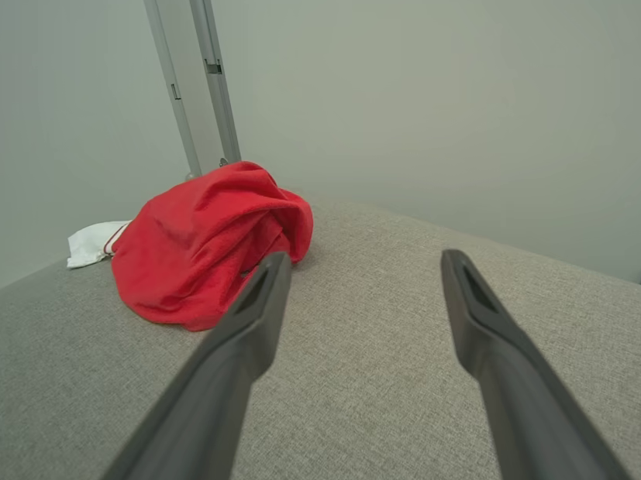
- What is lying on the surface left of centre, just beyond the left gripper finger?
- A crumpled red cloth
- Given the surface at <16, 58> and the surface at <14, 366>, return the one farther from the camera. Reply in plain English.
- The surface at <16, 58> is deeper.
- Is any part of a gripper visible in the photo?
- Yes, two fingers
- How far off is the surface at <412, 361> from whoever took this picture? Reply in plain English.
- It's roughly 0.244 m from the lens.
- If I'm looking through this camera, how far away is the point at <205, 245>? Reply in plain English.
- 0.294 m.
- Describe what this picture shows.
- Two dark gripper fingers reach over a grey, speckled surface where a crumpled red cloth lies with a bit of white material beside it, in front of pale walls.
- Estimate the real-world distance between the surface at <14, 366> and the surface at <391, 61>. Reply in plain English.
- About 0.598 m, straight-line.
